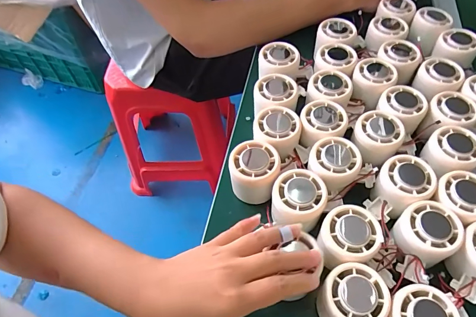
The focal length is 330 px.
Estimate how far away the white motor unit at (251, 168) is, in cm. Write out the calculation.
Endpoints: (254, 140), (254, 204)
Real span ≈ 7.3 cm
Apparent span = 204 − 140 = 64 px
Depth = focal length × real span / apparent span = 330 × 7.3 / 64 = 37.6 cm
